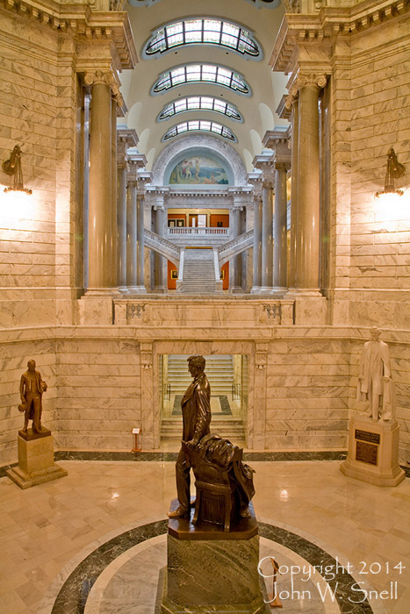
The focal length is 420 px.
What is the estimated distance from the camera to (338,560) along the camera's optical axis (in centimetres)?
641

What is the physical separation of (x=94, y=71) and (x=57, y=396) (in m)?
8.96

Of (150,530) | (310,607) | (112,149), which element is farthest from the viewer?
(112,149)

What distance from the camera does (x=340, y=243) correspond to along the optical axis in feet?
37.6

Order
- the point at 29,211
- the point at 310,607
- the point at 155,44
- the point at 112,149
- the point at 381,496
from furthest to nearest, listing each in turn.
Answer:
the point at 155,44 > the point at 112,149 > the point at 29,211 > the point at 381,496 > the point at 310,607

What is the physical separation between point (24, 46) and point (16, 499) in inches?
421

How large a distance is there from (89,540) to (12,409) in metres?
4.69

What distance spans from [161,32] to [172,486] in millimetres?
20200

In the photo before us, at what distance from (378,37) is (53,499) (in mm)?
13314

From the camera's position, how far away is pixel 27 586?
5.91 m

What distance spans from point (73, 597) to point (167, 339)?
6.29m

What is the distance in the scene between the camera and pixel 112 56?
39.8 feet

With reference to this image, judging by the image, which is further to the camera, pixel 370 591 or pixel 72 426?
pixel 72 426

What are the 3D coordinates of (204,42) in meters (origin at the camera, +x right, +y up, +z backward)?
(-0.05, 13.97, -22.39)

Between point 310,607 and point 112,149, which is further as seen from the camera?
point 112,149

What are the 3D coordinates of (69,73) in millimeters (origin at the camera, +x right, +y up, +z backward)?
(-3615, 6255, -11344)

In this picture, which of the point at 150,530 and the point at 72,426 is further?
the point at 72,426

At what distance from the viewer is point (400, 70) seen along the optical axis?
10594 mm

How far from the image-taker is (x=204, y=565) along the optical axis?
483cm

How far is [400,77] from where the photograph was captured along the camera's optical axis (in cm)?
1057

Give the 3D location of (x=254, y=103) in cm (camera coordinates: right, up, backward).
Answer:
(280, 1161, -2414)

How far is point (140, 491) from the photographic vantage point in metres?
8.77

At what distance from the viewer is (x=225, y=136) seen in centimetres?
3403
